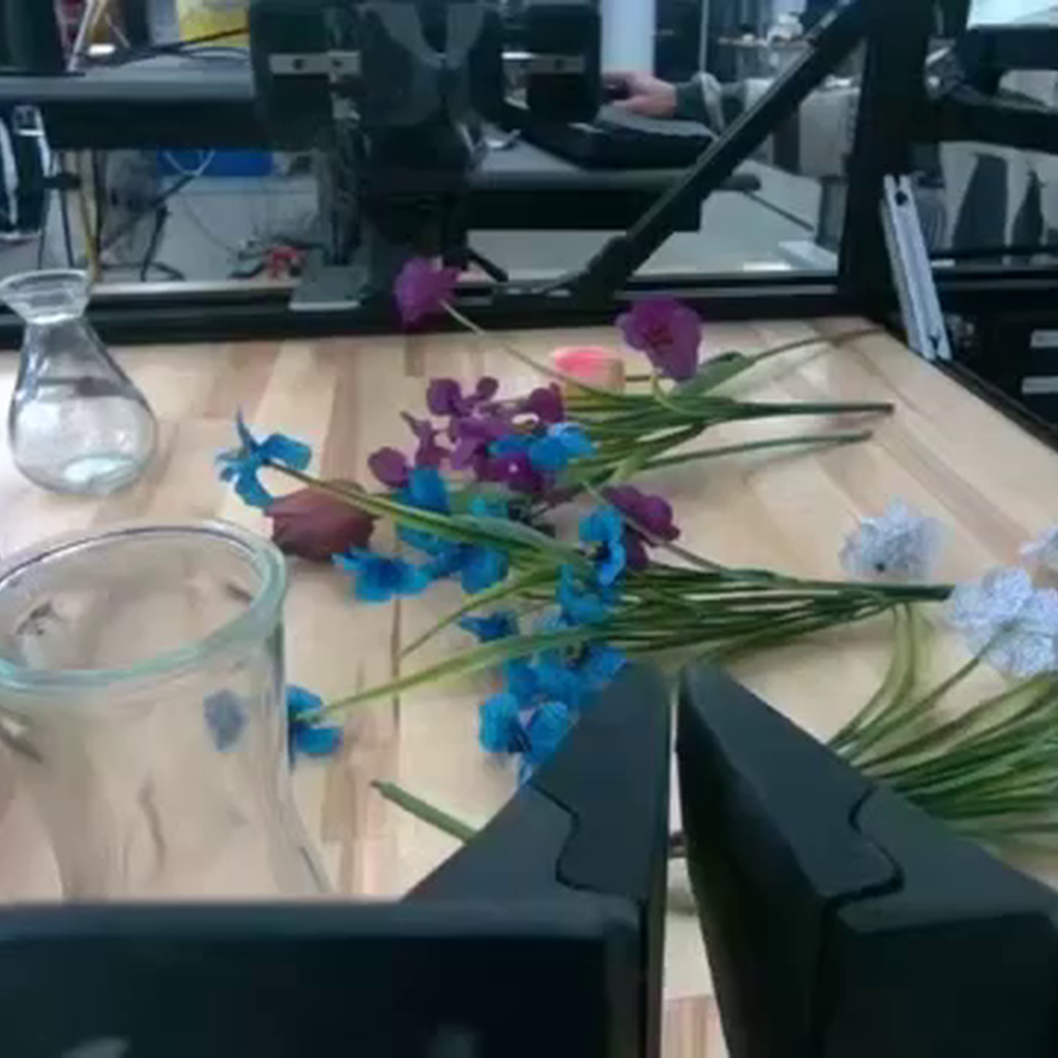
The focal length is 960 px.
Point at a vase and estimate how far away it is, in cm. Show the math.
Location: (80, 407)
Endpoints: (69, 272), (87, 491)
Size in pixels = sqrt((87 - 69)^2 + (491 - 272)^2) = 220 px
Actual size ≈ 11.4 cm
Depth = focal length * actual size / size in pixels = 960 * 11.4 / 220 = 49.7 cm
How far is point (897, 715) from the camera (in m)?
0.336
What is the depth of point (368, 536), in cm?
43.9
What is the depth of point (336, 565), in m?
0.443
